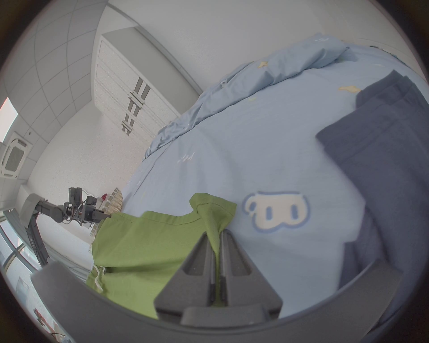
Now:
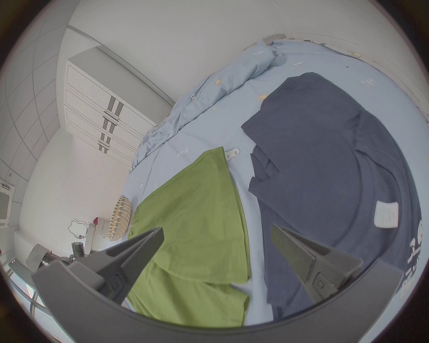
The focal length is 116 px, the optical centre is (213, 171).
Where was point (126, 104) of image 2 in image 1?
[153, 89]
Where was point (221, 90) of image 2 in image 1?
[267, 74]
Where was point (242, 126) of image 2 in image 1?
[319, 136]
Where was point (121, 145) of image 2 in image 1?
[144, 130]
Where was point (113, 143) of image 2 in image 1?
[135, 127]
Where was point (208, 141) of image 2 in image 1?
[227, 151]
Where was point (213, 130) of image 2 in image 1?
[243, 132]
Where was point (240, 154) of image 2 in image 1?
[312, 232]
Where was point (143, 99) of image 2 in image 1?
[173, 86]
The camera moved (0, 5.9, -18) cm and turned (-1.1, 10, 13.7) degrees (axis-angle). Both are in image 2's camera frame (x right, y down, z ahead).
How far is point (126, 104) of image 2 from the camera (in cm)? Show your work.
Same point in image 1: (153, 89)
Lens distortion: too large to triangulate
Depth by eye ≈ 98.1 cm
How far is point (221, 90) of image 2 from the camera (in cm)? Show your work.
Same point in image 1: (267, 74)
Lens distortion: too large to triangulate
Depth by eye ≈ 43.3 cm
